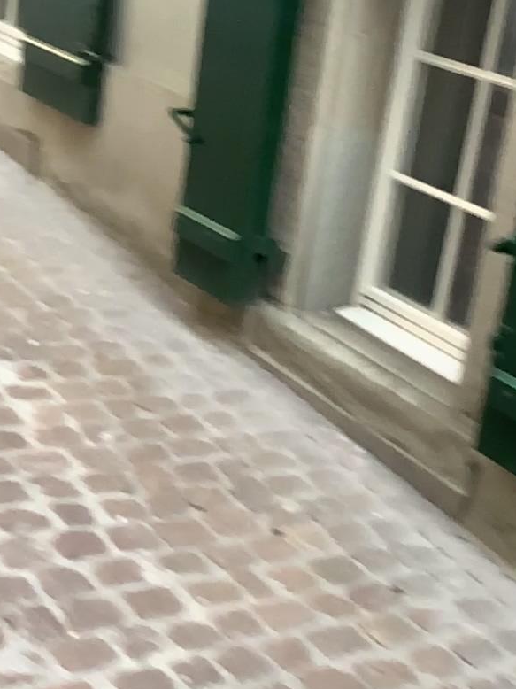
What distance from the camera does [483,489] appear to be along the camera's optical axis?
2.85m

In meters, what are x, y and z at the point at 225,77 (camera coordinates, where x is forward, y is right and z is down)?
(3.44, -0.08, -0.64)

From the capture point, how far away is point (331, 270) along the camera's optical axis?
11.5ft

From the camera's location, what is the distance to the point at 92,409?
10.2 ft

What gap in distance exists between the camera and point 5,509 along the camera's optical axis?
2.64 meters

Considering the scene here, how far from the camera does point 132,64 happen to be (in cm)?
426

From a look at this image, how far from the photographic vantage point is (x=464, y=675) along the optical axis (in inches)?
93.2

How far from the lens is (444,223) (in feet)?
11.3

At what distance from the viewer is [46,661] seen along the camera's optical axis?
2.21 meters

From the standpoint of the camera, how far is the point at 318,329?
3461 millimetres
